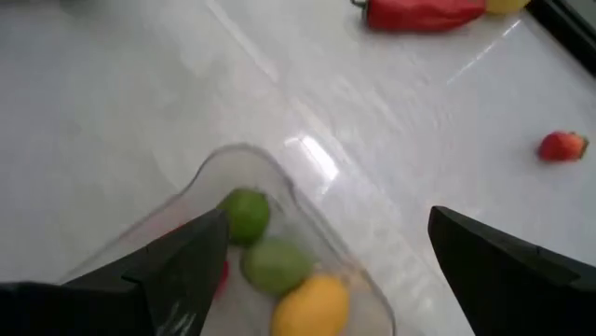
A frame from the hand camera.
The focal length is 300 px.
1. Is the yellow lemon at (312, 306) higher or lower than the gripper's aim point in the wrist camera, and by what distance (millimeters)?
123 down
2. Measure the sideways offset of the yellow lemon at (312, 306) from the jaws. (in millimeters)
3 left
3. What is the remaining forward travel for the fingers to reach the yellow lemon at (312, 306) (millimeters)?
85
